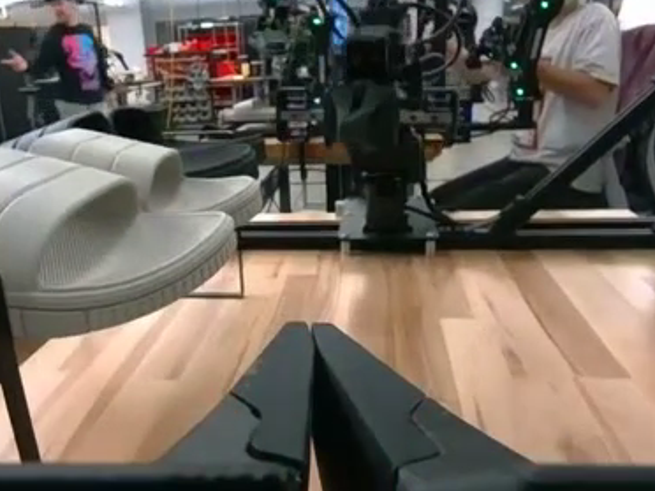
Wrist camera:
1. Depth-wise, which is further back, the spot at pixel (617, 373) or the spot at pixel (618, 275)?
the spot at pixel (618, 275)
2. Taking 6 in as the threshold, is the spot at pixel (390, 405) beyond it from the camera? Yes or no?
no
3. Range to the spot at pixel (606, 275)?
26.6 in
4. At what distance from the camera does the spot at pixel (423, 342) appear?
21.0 in
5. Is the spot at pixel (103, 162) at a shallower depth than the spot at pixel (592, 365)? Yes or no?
yes
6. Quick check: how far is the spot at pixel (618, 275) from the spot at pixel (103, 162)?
23.1 in
